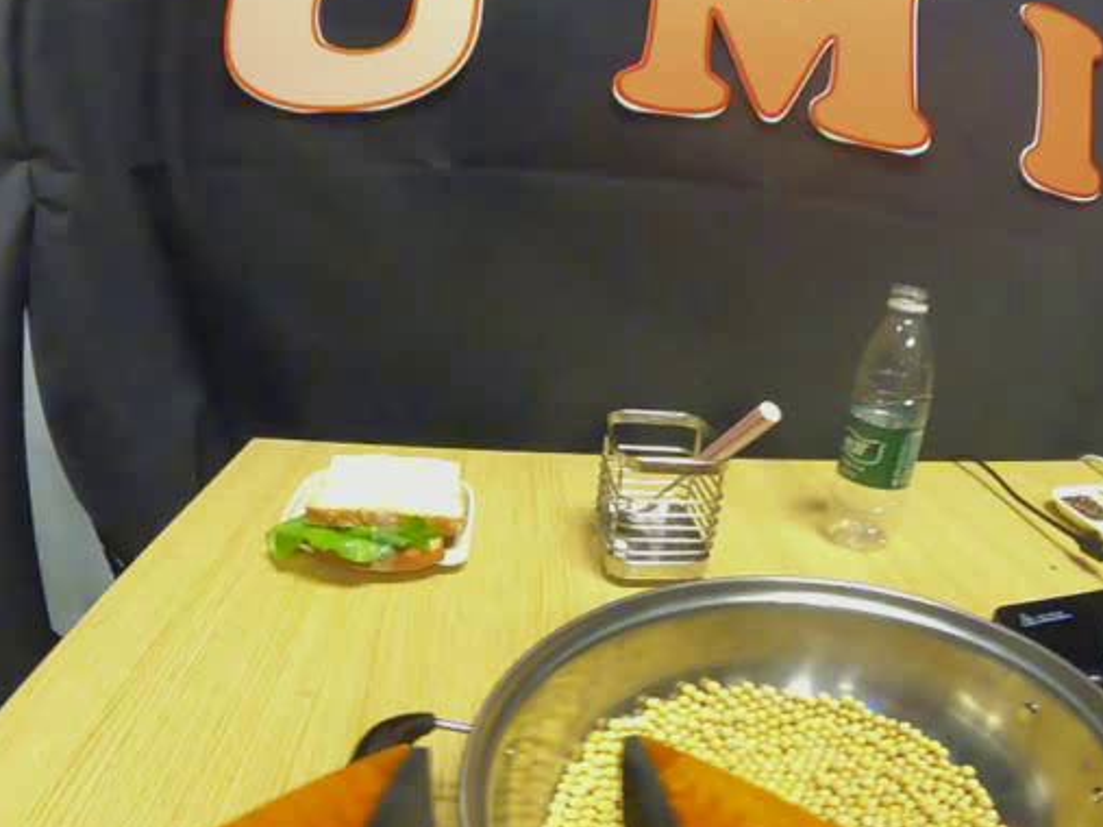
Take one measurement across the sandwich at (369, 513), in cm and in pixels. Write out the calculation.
Real span ≈ 10.5 cm
Edges: (303, 513), (464, 513)
Apparent span = 464 - 303 = 161 px
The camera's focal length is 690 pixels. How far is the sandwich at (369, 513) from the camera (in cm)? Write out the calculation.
Distance = focal length · real span / apparent span = 690 · 10.5 / 161 = 45.0 cm
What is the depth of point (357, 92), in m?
0.626
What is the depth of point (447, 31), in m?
0.599
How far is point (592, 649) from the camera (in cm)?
27.8
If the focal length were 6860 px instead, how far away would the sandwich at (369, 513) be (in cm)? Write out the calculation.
Distance = focal length · real span / apparent span = 6860 · 10.5 / 161 = 447.4 cm
